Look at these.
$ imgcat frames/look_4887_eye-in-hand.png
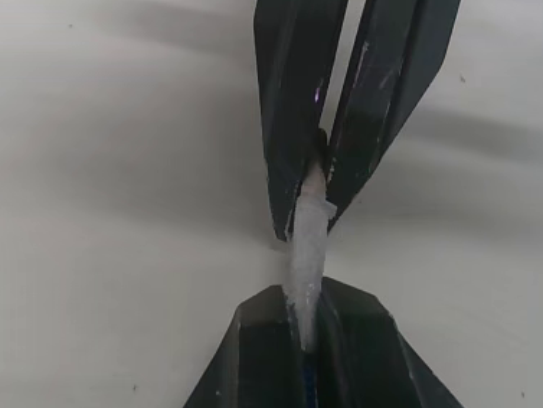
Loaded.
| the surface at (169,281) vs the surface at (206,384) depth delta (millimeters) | 28 |
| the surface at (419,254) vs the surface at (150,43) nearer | surface at (419,254) |
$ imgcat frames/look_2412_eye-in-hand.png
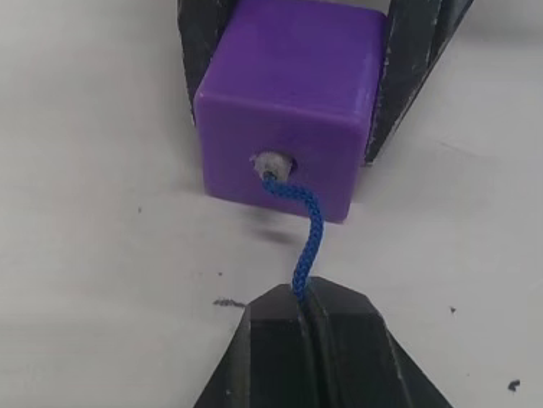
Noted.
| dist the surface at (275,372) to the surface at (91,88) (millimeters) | 86 |
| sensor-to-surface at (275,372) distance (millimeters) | 69 |
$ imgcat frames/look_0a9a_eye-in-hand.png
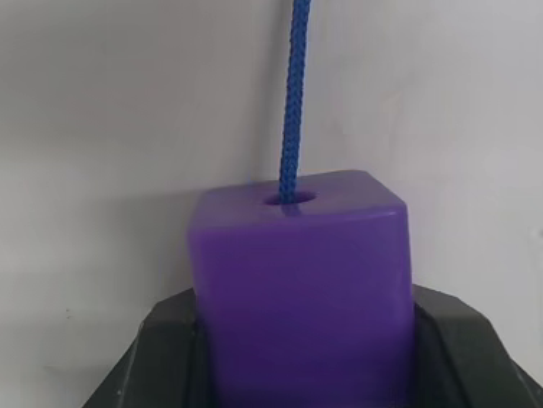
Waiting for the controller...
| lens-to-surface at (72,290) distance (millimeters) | 101 |
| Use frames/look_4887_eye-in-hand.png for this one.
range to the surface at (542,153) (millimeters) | 132 |
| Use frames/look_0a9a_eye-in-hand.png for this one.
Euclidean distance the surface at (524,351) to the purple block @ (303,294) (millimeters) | 58 |
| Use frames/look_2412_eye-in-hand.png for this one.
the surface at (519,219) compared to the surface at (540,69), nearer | surface at (519,219) |
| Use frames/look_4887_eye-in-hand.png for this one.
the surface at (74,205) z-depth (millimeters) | 106 |
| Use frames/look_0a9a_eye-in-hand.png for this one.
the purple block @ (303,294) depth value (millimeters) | 74 |
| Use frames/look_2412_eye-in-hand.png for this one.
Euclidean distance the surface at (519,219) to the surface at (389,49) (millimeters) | 43 |
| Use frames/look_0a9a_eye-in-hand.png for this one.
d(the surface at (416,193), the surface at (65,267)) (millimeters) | 63 |
